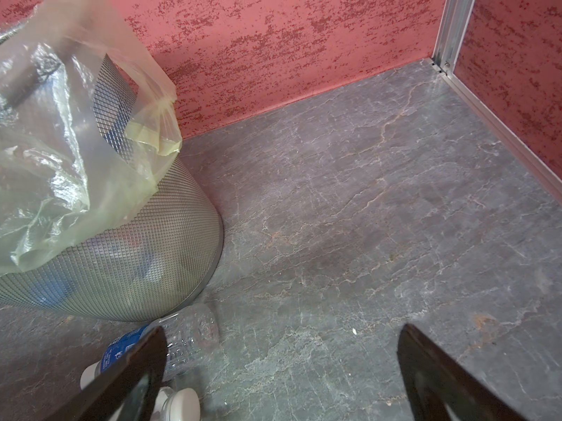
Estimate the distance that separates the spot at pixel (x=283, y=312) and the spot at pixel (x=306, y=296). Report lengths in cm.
That's roughly 3.4 cm.
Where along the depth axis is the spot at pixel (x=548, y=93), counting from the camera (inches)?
Depth: 13.1 in.
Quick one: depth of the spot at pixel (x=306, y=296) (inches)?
12.2 in.
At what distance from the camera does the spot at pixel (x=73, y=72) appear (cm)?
13.4 cm, roughly.
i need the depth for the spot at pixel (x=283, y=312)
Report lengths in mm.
Estimated at 308 mm.
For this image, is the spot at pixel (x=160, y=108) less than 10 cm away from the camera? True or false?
False
